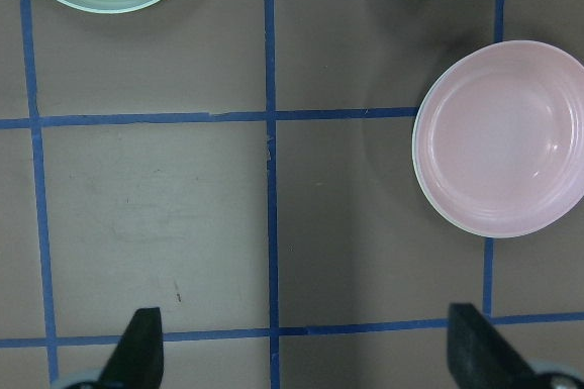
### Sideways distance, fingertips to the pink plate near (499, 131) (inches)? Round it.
Right 9 in.

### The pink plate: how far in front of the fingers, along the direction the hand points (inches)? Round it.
Roughly 14 in.

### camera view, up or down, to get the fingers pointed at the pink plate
Up.

